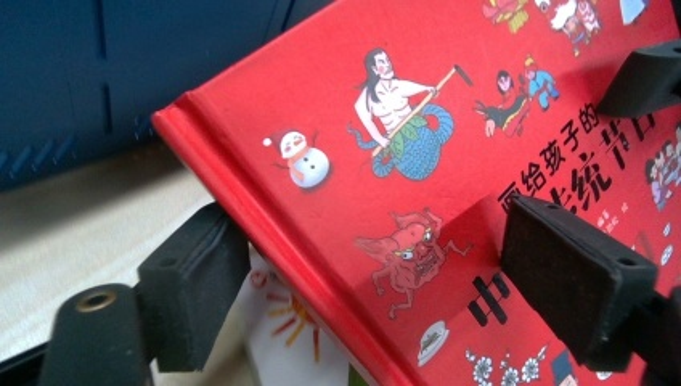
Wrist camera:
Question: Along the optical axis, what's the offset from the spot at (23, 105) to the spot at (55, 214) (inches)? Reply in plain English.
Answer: The spot at (55, 214) is farther by 0.9 in.

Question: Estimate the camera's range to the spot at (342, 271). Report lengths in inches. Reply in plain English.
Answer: Close to 3.0 in.

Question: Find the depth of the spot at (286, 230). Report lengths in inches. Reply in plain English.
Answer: The spot at (286, 230) sits about 2.9 in away.

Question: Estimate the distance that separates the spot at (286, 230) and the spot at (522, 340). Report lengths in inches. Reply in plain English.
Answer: 2.9 in or so.

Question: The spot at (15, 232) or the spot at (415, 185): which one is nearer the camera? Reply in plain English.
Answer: The spot at (415, 185) is the nearer one.

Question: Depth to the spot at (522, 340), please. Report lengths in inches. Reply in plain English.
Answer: Maybe 3.8 in.

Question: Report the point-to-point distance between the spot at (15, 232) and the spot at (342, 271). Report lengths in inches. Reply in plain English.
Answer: 4.8 in or so.

